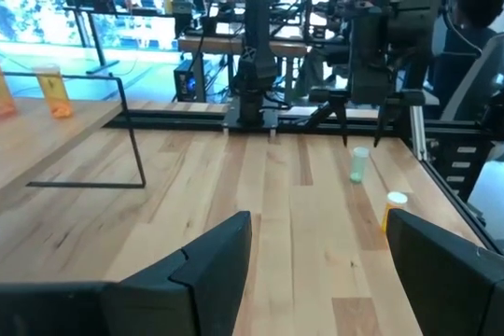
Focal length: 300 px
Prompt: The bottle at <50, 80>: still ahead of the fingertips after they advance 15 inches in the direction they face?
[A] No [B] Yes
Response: A

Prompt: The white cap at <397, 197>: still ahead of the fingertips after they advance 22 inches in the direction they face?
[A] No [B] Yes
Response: A

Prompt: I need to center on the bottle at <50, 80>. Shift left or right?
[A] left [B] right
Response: A

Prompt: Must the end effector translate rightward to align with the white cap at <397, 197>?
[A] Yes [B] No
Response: A

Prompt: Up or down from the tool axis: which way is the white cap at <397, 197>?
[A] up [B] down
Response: B

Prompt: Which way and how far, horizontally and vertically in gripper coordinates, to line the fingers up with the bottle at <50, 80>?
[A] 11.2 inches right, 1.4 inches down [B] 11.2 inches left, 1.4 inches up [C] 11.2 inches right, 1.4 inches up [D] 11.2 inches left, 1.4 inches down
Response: B

